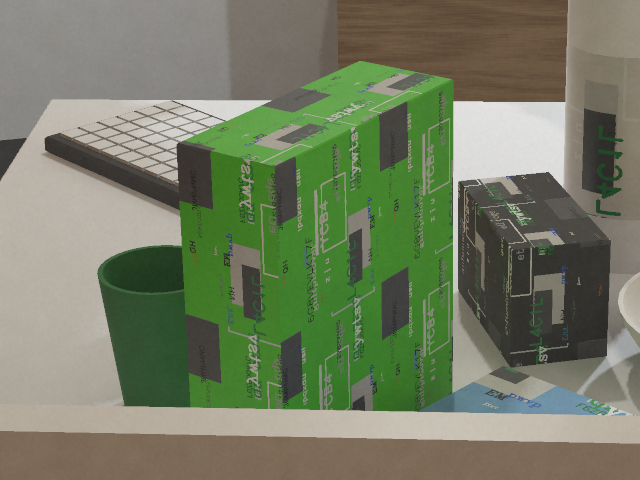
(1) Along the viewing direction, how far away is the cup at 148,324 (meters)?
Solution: The cup at 148,324 appears at a camera distance of 1.16 meters.
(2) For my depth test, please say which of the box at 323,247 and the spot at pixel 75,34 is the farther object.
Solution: Of the box at 323,247 and the spot at pixel 75,34, the more distant from the viewpoint is the spot at pixel 75,34.
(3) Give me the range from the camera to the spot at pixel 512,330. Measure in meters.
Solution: The distance from the camera to the spot at pixel 512,330 comes out to 1.24 meters.
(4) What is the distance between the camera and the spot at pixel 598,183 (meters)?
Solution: From where the picture was taken, the spot at pixel 598,183 is about 1.36 meters away.
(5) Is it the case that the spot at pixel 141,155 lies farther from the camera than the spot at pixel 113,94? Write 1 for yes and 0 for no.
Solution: 0
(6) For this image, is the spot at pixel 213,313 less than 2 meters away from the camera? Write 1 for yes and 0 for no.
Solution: 1
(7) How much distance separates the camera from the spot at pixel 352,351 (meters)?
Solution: Measured from the camera, the spot at pixel 352,351 is 1.10 meters away.
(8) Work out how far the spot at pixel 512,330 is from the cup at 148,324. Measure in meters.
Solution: The segment joining the spot at pixel 512,330 and the cup at 148,324 has a length of 0.23 meters.
